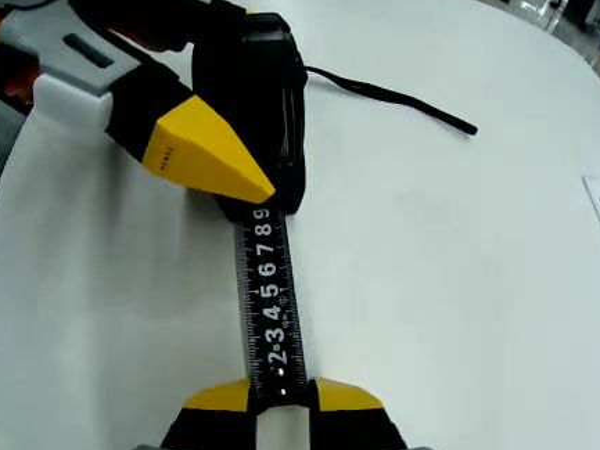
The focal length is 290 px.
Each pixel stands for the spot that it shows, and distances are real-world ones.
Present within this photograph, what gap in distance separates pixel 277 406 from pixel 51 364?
0.450 ft

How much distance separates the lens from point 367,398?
8.4 cm

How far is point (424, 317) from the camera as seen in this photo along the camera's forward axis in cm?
13.5

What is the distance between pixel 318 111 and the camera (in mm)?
191

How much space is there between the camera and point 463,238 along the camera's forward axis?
15.4 cm

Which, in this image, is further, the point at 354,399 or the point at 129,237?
the point at 129,237

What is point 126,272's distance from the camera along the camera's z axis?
13.8 centimetres

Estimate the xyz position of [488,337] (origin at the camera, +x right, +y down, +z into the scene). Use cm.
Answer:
(10.6, 6.0, 13.0)

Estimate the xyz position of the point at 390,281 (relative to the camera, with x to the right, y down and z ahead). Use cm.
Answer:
(4.6, 2.8, 14.2)

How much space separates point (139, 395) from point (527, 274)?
237 mm

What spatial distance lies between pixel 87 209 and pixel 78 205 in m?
0.011

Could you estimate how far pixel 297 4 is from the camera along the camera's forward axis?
0.911ft

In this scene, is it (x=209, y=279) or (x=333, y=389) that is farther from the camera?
(x=209, y=279)

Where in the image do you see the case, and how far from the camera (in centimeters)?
[261, 79], 10.0 centimeters

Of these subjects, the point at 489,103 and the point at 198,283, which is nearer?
the point at 198,283

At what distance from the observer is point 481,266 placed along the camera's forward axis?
14.8cm

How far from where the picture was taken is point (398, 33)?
25.5 centimetres
